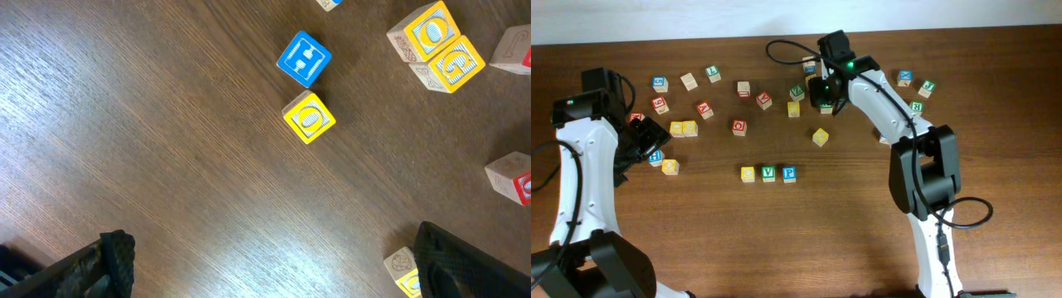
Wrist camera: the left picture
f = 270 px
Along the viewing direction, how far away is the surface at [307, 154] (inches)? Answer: 9.9 in
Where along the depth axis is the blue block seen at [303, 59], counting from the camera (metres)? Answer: 0.196 m
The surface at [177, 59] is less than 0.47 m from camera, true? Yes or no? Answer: Yes
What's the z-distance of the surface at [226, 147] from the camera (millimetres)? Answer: 250 mm
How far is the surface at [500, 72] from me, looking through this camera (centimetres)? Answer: 22.9 cm
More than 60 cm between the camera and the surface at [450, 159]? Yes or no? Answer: No
